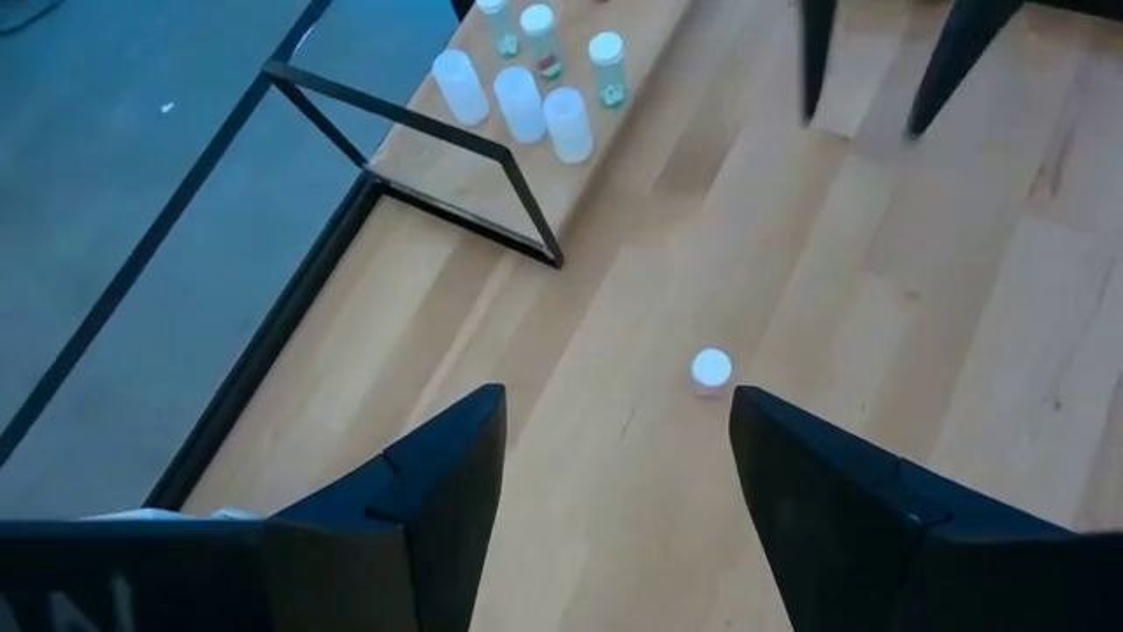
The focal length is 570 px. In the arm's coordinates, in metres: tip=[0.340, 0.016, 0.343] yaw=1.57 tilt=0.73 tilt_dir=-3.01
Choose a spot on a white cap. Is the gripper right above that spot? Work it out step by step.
White cap: at (606, 44)
Going straight down, the gripper lands at: (638, 514)
Gap right in the image ≈ -0.006 m
Gap up in the image ≈ 0.340 m
Image right, in the arm's axes = (cos(yaw), sin(yaw)) = (cos(1.57), sin(1.57)) = (0.001, 1.000)
Image up, in the arm's axes = (-sin(yaw), cos(yaw)) = (-1.000, 0.001)
Move = gap right × image right + gap up × image up = -0.006 × (0.001, 1.000) + 0.340 × (-1.000, 0.001) = (-0.340, -0.006) m
Target = tip + move = (0.340, 0.016) + (-0.340, -0.006) = (0.000, 0.010) m
Length of the move = √((-0.340)² + (-0.006)²) = 0.340 m
Lined up (within 0.02 m)? 0.340 ≥ 0.02, so no
